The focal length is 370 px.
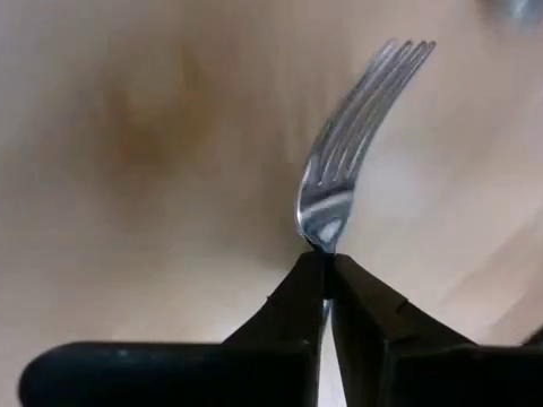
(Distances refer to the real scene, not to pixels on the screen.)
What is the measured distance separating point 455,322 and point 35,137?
177 mm

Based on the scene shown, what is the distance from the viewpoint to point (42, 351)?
0.312 ft

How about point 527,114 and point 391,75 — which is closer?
point 391,75

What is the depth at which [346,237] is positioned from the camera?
0.375ft

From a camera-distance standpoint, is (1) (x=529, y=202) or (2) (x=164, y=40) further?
(1) (x=529, y=202)

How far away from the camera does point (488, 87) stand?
105 mm

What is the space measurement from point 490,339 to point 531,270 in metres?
0.05

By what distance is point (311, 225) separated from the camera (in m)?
0.10

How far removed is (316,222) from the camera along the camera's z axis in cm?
10.5

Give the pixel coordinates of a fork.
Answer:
(348,159)

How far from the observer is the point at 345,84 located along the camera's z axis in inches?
3.49

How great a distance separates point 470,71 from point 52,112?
0.10 m

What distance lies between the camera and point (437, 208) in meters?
0.12

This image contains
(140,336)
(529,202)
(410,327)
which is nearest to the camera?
(410,327)

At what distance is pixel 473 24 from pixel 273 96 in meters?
0.06

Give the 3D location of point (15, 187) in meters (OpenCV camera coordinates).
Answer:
(-0.052, -0.003, 0.074)

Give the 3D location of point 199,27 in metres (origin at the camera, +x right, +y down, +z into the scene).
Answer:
(-0.014, -0.034, 0.072)

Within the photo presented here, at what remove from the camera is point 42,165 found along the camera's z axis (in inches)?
2.91
